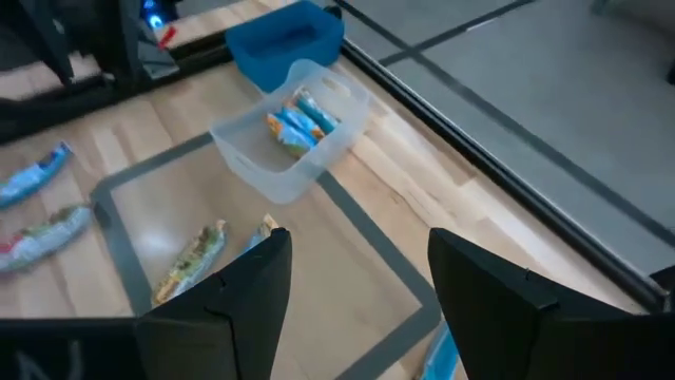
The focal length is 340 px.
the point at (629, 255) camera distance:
4 ft
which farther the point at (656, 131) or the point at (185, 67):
The point at (656, 131)
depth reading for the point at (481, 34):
7 ft
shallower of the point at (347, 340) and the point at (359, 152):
The point at (347, 340)
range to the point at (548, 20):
8 ft
